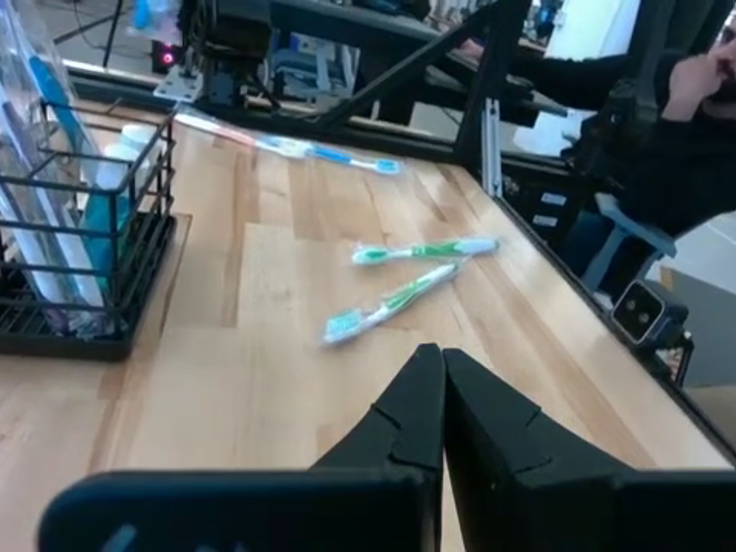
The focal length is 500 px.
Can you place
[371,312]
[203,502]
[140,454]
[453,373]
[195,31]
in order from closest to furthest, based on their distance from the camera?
[203,502]
[453,373]
[140,454]
[371,312]
[195,31]

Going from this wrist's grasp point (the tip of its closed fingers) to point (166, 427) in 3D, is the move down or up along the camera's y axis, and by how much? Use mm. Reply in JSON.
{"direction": "down", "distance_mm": 60}

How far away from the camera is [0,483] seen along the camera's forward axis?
225mm

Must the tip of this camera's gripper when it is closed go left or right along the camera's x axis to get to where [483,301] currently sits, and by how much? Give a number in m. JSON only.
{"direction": "right", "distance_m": 0.088}

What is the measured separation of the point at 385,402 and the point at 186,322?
0.285 metres

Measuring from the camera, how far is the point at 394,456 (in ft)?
0.199

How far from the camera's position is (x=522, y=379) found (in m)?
0.362

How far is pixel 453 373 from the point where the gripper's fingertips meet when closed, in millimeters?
19

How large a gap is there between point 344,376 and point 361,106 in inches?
19.94

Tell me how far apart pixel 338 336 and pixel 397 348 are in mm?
45

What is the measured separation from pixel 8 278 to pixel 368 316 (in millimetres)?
226

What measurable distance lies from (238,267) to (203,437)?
0.162m

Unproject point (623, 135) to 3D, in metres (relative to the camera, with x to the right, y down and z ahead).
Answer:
(0.413, -0.227, 0.779)

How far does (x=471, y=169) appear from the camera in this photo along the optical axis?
0.773 meters

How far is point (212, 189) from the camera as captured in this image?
1.650 feet

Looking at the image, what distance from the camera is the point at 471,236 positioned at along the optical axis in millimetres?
553

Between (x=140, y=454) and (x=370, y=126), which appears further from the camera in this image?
(x=370, y=126)

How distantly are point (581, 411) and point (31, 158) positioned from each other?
369 mm

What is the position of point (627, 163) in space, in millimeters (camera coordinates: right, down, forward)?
(450, -195, 833)

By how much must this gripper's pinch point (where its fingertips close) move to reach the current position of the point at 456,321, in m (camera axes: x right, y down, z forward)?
(0.056, 0.017, 0.296)

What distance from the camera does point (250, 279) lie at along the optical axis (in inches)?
15.32

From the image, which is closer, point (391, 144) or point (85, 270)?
point (85, 270)

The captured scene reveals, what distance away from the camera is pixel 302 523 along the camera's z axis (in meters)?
0.036

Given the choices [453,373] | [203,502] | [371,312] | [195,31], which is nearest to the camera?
[203,502]

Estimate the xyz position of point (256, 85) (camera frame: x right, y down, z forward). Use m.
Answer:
(-0.151, -0.261, 0.690)

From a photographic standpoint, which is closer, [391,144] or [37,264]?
[37,264]

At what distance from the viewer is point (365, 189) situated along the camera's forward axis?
1.968 feet
